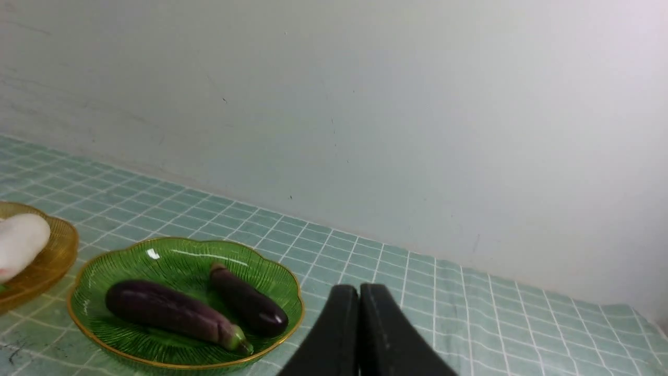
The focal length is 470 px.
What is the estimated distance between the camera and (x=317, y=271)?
0.70 metres

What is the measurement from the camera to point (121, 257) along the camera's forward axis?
568 millimetres

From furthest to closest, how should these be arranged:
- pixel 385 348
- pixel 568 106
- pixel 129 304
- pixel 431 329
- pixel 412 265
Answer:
pixel 412 265 → pixel 568 106 → pixel 431 329 → pixel 129 304 → pixel 385 348

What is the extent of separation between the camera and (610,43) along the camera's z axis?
2.212ft

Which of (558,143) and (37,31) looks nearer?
(558,143)

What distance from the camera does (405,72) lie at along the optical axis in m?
0.75

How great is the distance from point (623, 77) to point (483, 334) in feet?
1.38

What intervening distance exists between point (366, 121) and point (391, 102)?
0.05 meters

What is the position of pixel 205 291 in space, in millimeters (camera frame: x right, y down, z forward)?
(-173, 119, 592)

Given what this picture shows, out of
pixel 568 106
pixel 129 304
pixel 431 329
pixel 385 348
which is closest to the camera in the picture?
pixel 385 348

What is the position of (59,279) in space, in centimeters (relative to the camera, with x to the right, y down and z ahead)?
(-31.3, 9.2, 52.4)

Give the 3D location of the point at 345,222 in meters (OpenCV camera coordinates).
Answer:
(0.002, 0.048, 0.858)

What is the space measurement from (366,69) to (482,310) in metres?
0.42

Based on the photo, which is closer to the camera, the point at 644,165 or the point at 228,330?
the point at 228,330

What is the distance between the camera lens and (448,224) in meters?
0.82

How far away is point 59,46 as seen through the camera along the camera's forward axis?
0.88 meters

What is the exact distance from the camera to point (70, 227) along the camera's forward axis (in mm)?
591

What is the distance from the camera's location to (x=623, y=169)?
2.378 ft

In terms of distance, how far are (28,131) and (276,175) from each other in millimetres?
519

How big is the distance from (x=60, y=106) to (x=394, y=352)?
3.351ft

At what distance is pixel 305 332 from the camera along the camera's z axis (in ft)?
1.83

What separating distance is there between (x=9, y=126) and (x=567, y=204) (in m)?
1.06

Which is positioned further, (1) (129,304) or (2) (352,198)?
(2) (352,198)
